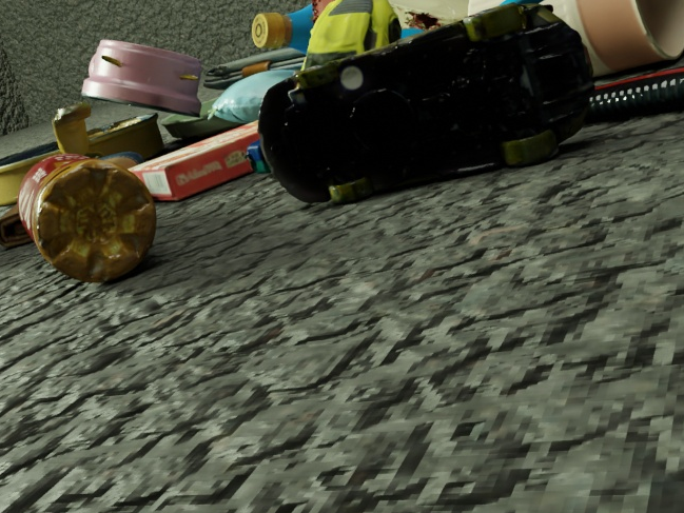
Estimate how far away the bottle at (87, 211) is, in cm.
52.5
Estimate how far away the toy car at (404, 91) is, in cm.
45.1
